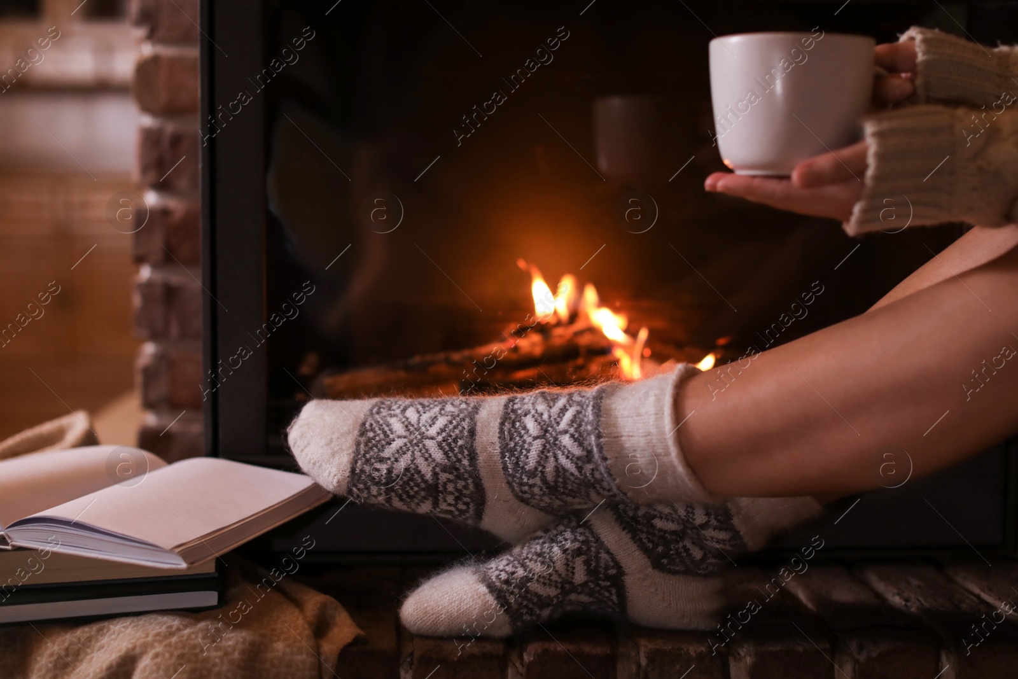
Based on this photo, what's the distance between the white ceramic cup seen at (787, 96) and point (945, 296)? Use a full sentence. Answer: The straight-line distance between the white ceramic cup seen at (787, 96) and point (945, 296) is 6.1 inches.
From the patterned knitted sock seen at (502, 453), how far is the book page seen at (183, 500)? Use a full sentence. Answer: The Euclidean distance from the patterned knitted sock seen at (502, 453) to the book page seen at (183, 500) measures 8.5 inches.
how far is it point (411, 284) to point (643, 330)
Use a full sentence. Answer: In the real scene, point (411, 284) and point (643, 330) are separated by 7.6 inches, point to point.
